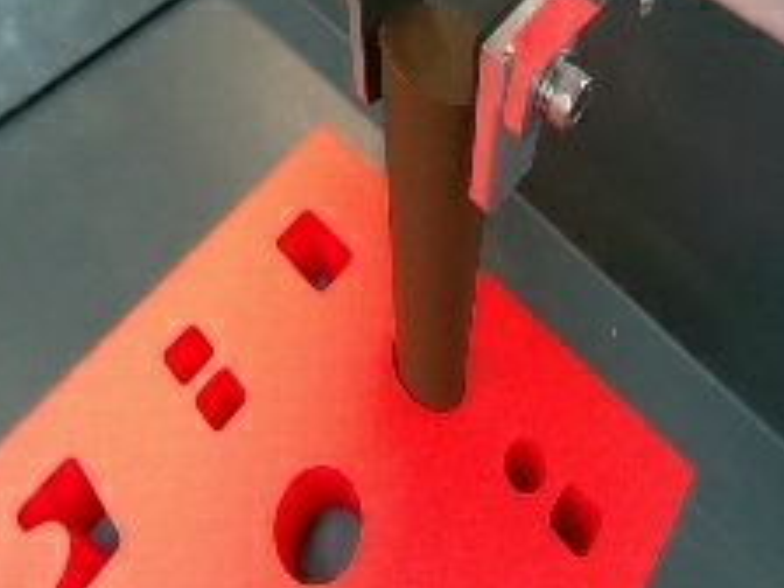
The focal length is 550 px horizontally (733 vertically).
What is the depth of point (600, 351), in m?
0.309
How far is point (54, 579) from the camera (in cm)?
21.2
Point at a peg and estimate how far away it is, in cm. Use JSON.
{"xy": [428, 201], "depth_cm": 15.4}
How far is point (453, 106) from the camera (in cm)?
13.0
